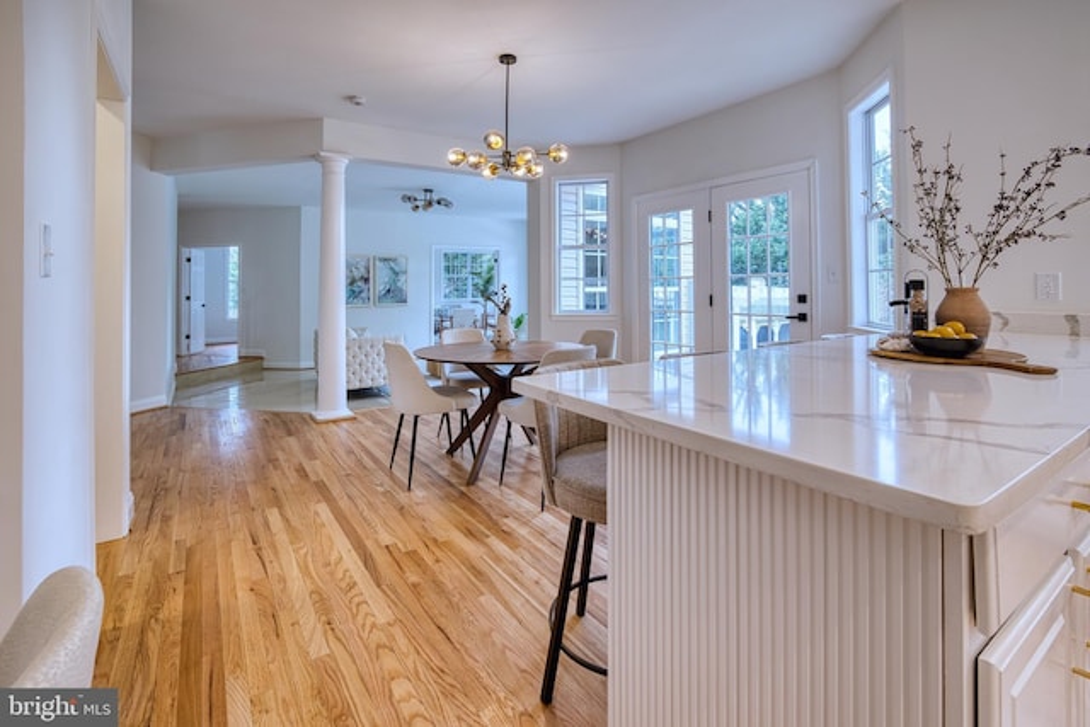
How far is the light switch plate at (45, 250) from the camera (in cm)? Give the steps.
Opposite edges: (47, 223), (46, 278)
Physical size ≈ 12.8 cm
Size in pixels = √((47 - 46)² + (278 - 223)²) = 55 px
Focal length ≈ 580 px
Distance from the camera = focal length · physical size / size in pixels = 580 · 12.8 / 55 = 135.0 cm
